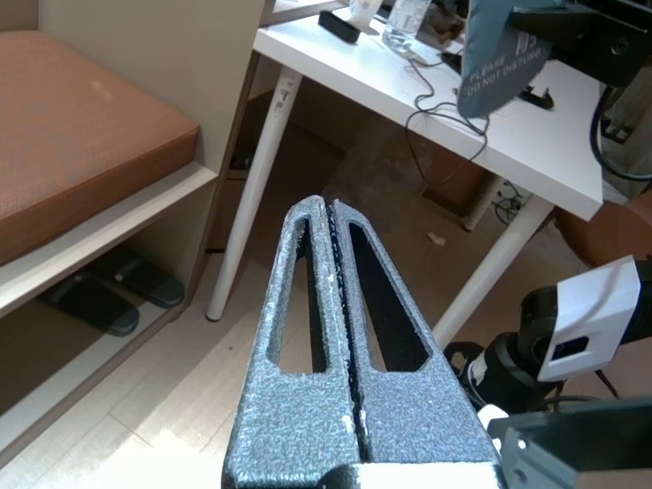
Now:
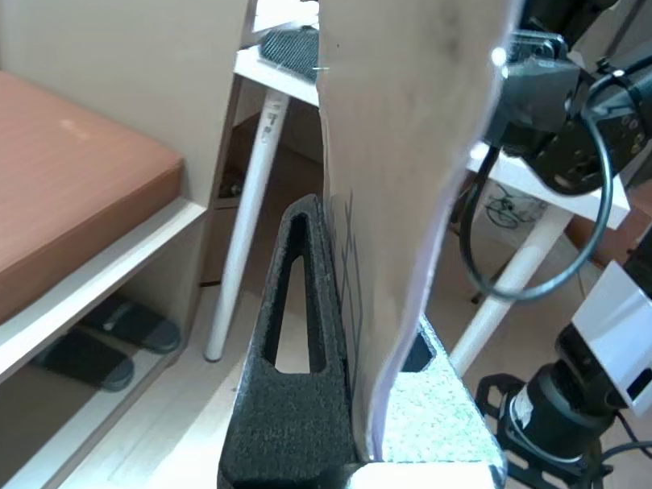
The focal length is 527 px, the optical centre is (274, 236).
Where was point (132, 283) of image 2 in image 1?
[143, 238]
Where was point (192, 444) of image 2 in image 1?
[186, 392]
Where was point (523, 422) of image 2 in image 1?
[477, 380]
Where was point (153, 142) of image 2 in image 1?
[173, 108]
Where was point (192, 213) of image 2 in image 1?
[203, 177]
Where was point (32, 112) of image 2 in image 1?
[65, 71]
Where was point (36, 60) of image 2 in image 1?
[72, 23]
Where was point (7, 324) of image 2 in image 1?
[30, 257]
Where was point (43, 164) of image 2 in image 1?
[71, 119]
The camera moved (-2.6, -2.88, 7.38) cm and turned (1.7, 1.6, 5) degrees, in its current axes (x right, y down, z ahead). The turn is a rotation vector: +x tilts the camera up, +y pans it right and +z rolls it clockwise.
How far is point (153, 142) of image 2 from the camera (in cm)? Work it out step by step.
In image 1: (173, 108)
Lens distortion: small
Corrected for the turn = (173, 108) rotated by (-1.7, -1.6, -5) degrees = (148, 134)
Parallax in y = 134 - 142 = -8 px, too small to triangulate
Depth by eye ≈ 96.1 cm
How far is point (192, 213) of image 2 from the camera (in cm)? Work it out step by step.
In image 1: (203, 177)
Lens distortion: small
Corrected for the turn = (203, 177) rotated by (-1.7, -1.6, -5) degrees = (184, 200)
Parallax in y = 200 - 213 = -13 px
Pixels from centre = 200 - 236 = -36 px
Depth = (focal length * move down - pixels from centre * move ahead) / parallax = (527 * (-2.88) - (-36) * 7.38) / (-13) = (-1517.76 - (-265.68)) / (-13) = -1252.08 / (-13) = 96.3 cm
